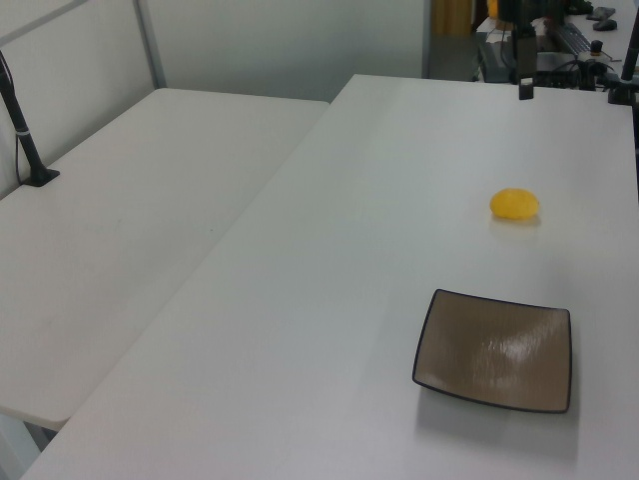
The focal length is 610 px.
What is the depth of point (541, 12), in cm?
89.7
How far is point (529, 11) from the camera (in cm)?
89.2
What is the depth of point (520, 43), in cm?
88.8
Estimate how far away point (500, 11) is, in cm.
91.7
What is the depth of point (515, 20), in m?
0.904
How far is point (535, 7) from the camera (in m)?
0.890
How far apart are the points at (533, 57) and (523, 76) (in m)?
0.036
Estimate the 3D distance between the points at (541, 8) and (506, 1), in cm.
5.2
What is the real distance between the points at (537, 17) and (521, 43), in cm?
5.1
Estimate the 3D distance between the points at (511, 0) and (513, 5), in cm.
0.8
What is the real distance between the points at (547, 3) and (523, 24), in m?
0.047
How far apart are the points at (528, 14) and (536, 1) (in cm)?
2.0
